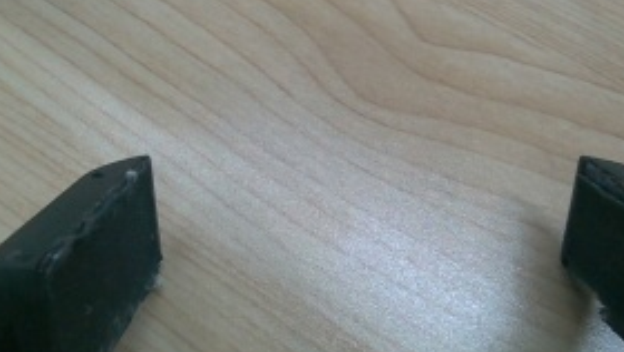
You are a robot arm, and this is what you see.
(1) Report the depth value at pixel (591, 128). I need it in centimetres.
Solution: 11.7 cm
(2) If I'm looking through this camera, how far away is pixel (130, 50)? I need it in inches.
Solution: 5.0 in
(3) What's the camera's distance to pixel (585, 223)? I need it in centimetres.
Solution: 8.2 cm
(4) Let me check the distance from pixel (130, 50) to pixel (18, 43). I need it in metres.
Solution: 0.031 m
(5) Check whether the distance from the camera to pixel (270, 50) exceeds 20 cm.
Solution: no
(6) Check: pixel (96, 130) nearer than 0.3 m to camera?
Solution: yes
